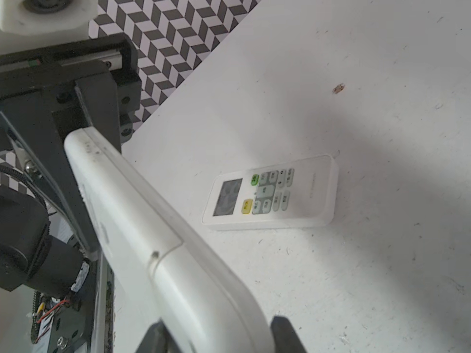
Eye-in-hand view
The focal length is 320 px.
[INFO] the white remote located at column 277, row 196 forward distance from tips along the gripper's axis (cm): 17
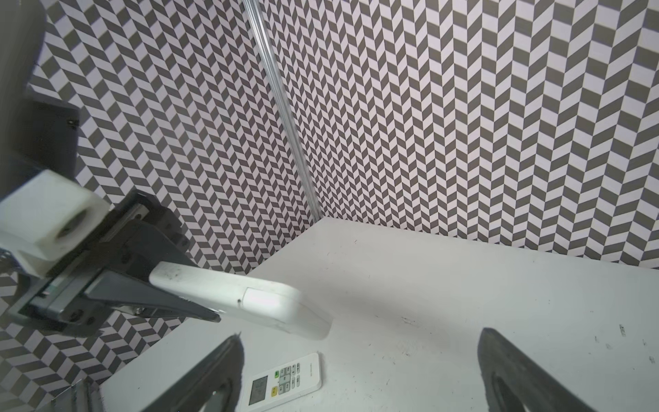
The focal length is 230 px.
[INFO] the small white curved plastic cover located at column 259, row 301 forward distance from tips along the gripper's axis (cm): 2
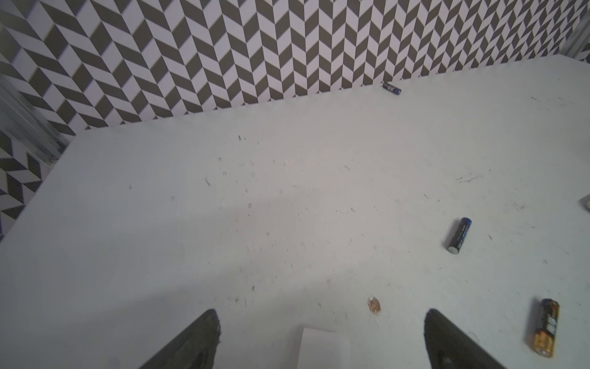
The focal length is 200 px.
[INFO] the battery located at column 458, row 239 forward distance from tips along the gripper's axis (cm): 11
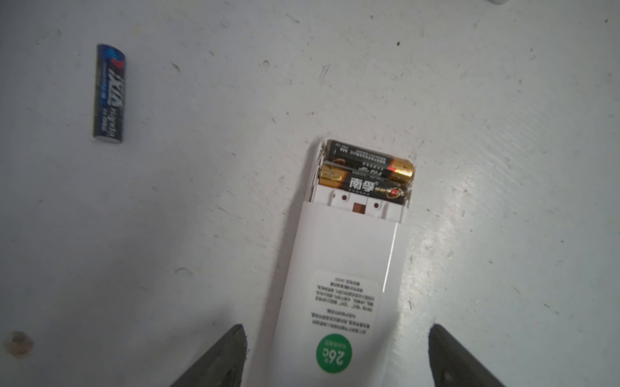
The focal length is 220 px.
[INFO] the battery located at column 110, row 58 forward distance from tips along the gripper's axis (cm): 7
